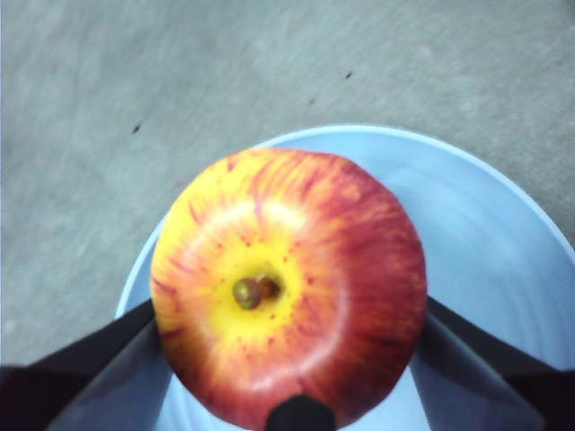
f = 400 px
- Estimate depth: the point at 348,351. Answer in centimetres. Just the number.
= 9.3
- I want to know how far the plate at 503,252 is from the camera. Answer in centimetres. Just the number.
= 19.7
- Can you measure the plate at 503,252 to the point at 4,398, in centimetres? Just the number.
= 19.8
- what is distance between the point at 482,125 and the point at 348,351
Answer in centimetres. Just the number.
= 17.0
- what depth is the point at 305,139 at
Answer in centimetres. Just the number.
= 20.2
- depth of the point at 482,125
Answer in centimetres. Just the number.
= 21.6
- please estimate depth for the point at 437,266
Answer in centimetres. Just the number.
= 19.8
